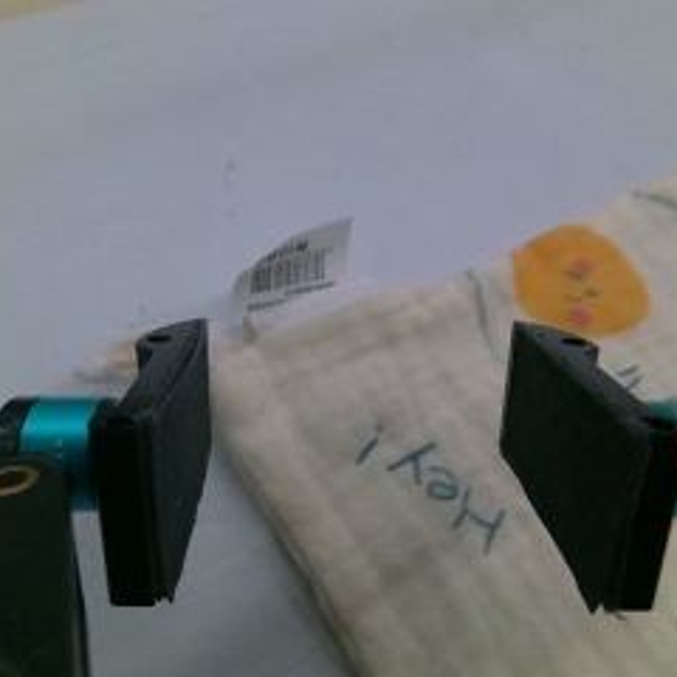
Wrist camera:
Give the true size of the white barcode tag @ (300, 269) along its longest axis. It's 31 mm long.
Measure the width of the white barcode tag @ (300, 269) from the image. Just about 13 mm.
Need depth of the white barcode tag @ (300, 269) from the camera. It's roughly 151 mm from the lens.
